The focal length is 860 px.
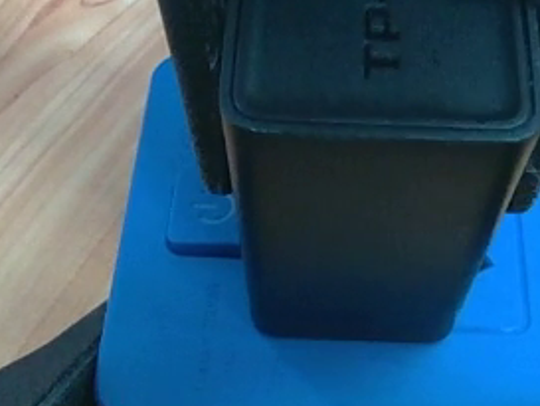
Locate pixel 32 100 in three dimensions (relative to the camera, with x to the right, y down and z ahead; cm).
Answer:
(-6.4, -2.8, 23.6)

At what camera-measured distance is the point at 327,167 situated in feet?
0.23

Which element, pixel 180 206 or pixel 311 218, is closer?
pixel 311 218

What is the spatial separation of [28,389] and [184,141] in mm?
40

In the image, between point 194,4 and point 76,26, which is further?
point 76,26

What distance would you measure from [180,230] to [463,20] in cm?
5.3

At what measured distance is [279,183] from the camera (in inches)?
2.90

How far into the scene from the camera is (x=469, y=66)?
68mm

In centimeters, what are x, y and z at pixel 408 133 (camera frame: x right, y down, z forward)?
(1.1, -0.5, 6.6)

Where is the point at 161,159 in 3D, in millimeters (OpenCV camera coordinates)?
(-15, -6, 120)

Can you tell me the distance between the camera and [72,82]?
0.792 ft

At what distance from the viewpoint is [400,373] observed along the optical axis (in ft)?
0.34

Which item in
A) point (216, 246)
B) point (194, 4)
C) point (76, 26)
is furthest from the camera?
point (76, 26)

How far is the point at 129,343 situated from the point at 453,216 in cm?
4.7

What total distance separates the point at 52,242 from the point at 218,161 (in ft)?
0.44

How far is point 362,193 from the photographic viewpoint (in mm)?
74

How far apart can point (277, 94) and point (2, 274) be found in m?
0.15

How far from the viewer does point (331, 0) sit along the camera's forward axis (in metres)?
0.07

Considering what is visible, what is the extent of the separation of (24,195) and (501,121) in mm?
173

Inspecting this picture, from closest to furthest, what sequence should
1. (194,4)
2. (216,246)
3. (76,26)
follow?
(194,4), (216,246), (76,26)

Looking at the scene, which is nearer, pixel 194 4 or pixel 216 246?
pixel 194 4

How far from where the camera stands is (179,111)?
0.12 meters

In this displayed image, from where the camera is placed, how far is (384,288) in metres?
0.09
